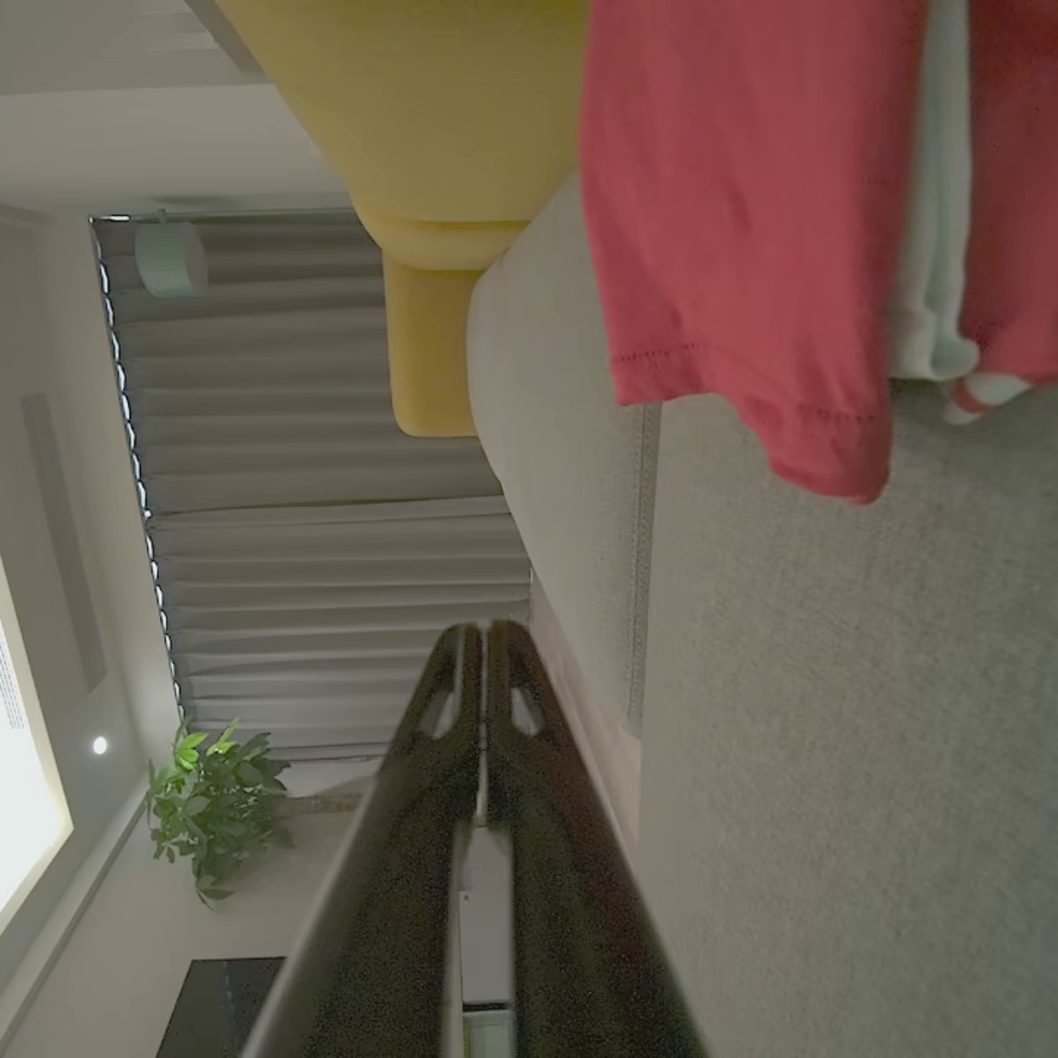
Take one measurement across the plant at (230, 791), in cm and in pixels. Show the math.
Real size ≈ 70.1 cm
Edge pixels: (154, 854), (272, 757)
Apparent size = √((272 − 154)² + (854 − 757)²) = 153 px
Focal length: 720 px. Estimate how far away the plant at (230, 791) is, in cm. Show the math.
Distance from the camera = focal length × real size ÷ apparent size = 720 × 70.1 ÷ 153 = 329.9 cm
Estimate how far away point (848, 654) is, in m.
0.20
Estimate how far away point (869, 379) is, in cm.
13.5
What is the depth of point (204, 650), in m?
4.08
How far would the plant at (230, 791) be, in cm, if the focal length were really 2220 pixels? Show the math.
Distance from the camera = focal length × real size ÷ apparent size = 2220 × 70.1 ÷ 153 = 1017.1 cm
